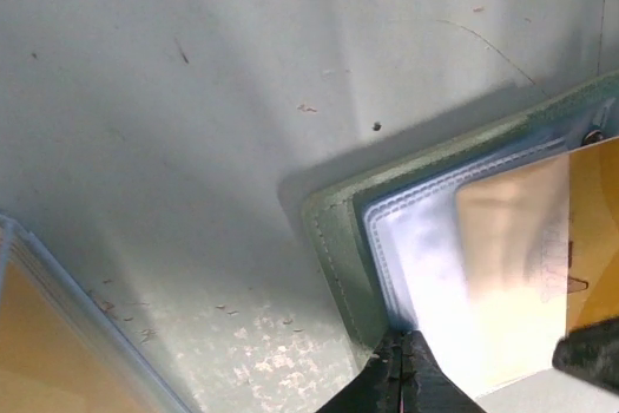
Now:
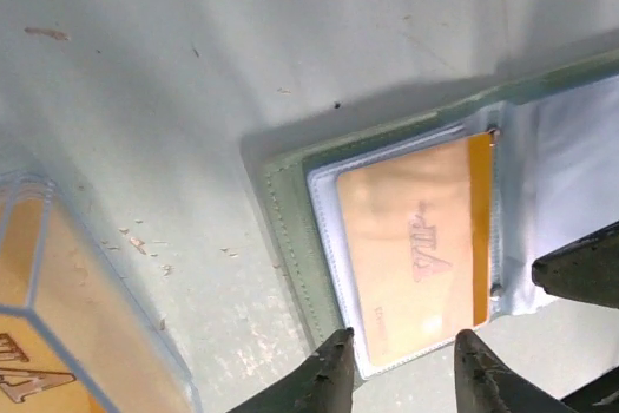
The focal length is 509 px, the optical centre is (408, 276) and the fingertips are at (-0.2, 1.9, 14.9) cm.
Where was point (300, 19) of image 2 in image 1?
[329, 12]
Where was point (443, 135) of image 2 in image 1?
[532, 146]
